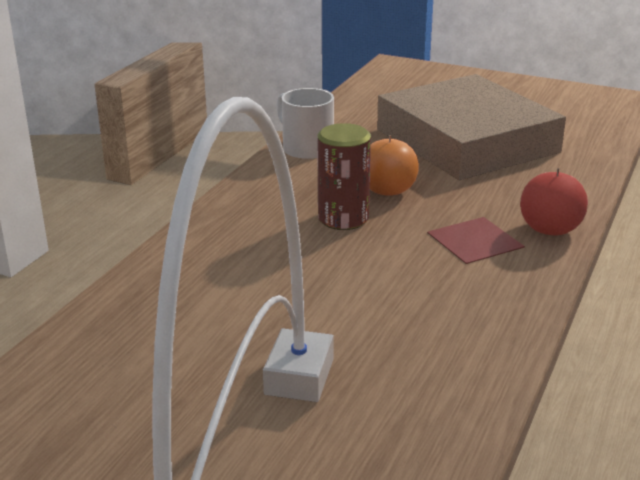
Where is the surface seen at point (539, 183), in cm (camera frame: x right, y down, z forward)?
(26.9, -6.9, 116.9)

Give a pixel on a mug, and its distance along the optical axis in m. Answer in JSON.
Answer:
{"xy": [304, 119], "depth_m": 1.372}

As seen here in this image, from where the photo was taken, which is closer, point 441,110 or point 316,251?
point 316,251

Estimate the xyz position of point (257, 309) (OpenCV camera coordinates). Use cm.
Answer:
(-6.9, 7.7, 105.6)

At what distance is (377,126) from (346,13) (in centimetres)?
160.7

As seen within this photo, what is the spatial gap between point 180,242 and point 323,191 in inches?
25.36

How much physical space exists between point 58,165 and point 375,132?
2.27 meters

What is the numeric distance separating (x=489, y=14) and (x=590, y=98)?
2.05 metres

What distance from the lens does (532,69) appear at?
12.048 ft

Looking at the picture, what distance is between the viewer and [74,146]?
11.956 feet

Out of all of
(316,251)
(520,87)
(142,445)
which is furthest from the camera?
(520,87)

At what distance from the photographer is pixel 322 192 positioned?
1197mm

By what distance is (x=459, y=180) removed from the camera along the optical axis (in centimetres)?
133.6

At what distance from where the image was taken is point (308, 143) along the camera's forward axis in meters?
1.39

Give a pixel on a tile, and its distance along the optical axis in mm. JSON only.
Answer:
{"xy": [475, 240], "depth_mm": 1184}

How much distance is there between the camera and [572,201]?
1.15 meters

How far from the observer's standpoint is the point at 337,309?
3.462ft

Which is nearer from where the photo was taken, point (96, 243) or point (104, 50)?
point (96, 243)

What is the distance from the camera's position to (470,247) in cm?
116.9
